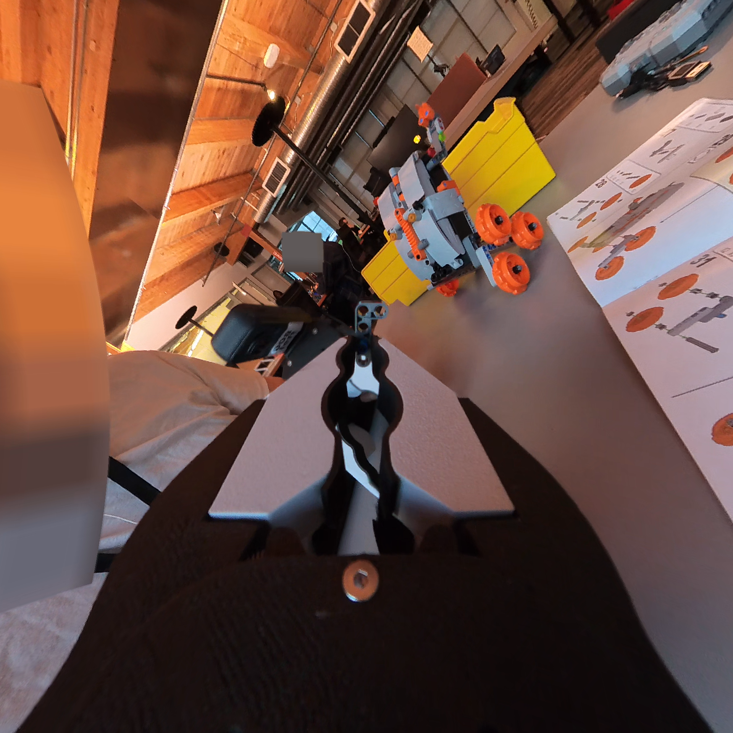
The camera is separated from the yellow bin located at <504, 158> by 14.8 inches.
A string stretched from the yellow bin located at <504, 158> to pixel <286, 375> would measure 14.5 inches.
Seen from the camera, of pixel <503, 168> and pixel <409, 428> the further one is pixel <503, 168>.
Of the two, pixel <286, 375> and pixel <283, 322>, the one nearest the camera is pixel <283, 322>.
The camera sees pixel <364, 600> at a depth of 2.0 inches.
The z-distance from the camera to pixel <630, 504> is 4.9 inches.
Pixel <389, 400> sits 4.0 inches from the camera.
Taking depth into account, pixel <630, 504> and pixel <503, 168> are 15.9 inches apart.
